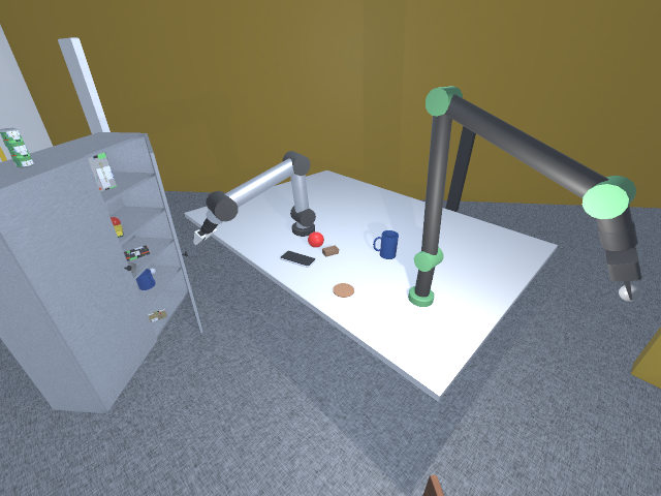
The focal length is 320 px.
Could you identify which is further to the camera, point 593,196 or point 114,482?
point 114,482

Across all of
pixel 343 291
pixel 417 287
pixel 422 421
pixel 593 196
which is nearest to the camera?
pixel 593 196

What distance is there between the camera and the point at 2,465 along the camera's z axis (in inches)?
52.05

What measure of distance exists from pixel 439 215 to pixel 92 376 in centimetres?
160.8

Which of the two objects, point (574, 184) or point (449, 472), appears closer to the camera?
point (574, 184)

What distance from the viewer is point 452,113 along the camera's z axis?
87.8 centimetres

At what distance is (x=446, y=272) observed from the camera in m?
1.42

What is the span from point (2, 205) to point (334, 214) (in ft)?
4.57

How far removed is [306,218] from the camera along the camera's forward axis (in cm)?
163.6

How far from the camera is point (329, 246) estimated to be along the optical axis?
5.058 feet

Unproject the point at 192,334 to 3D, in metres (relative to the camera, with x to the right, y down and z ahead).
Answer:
(-0.839, 0.525, 1.946)

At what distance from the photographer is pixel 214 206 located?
1223 mm

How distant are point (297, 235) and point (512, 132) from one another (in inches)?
43.77

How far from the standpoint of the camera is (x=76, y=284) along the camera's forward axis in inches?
51.74

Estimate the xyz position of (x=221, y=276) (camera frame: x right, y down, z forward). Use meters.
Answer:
(-0.835, 0.218, 2.451)

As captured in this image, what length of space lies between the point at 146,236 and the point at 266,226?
876 millimetres

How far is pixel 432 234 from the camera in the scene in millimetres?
1081

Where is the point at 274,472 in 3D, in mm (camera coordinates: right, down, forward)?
(-230, 918, 1308)

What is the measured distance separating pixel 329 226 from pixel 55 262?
119.6 cm

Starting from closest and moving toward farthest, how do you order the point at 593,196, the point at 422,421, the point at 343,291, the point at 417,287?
the point at 593,196, the point at 417,287, the point at 343,291, the point at 422,421

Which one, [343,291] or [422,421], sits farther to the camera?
[422,421]

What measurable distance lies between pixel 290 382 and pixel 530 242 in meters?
1.44

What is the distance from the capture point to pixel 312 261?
57.53 inches
